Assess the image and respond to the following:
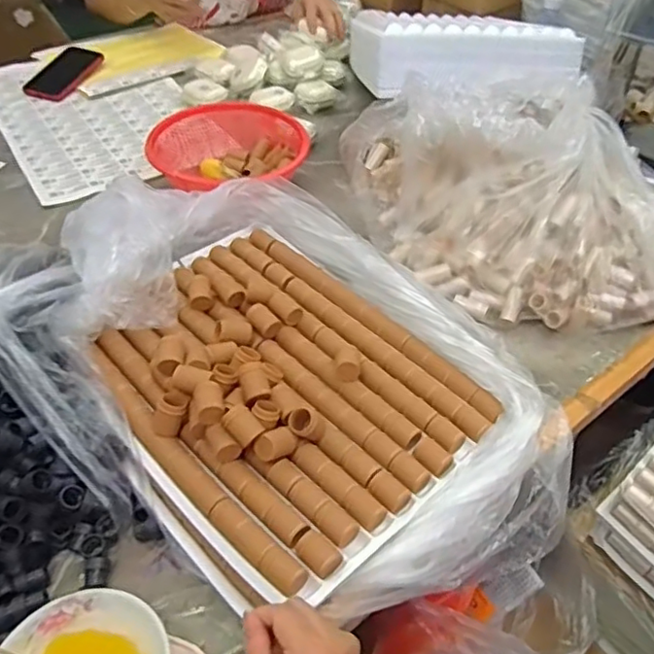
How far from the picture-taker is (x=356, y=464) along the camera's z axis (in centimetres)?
55.8

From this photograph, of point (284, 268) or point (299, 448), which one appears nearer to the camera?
point (299, 448)

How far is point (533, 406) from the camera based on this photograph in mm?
581

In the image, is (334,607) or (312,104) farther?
(312,104)

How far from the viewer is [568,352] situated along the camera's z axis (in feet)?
2.371

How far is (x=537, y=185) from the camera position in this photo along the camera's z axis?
763 millimetres

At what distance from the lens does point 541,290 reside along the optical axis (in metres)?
0.735

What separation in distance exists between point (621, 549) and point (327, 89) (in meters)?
0.933

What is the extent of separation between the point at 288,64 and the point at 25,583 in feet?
3.261

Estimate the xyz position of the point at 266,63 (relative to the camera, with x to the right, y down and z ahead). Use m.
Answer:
(-0.112, -0.508, 1.214)

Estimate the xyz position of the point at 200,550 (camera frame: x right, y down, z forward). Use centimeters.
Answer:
(-10.9, 19.6, 53.1)

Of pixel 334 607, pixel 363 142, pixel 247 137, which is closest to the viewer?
pixel 334 607

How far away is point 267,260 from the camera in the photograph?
787mm

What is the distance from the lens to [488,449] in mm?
563

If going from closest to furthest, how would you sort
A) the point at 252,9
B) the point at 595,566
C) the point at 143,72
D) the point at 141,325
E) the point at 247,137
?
the point at 141,325
the point at 595,566
the point at 247,137
the point at 143,72
the point at 252,9

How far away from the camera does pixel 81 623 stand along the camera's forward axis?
500 millimetres

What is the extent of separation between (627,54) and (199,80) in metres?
0.753

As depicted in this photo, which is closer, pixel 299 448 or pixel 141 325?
pixel 299 448

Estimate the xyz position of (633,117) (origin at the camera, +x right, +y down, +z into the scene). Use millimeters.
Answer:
(568, -388, 1092)

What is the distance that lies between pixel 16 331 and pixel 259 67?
2.645 ft

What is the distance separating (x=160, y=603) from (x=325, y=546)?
0.153 m

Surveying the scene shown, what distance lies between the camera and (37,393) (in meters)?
0.571

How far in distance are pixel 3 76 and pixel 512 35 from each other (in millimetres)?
951
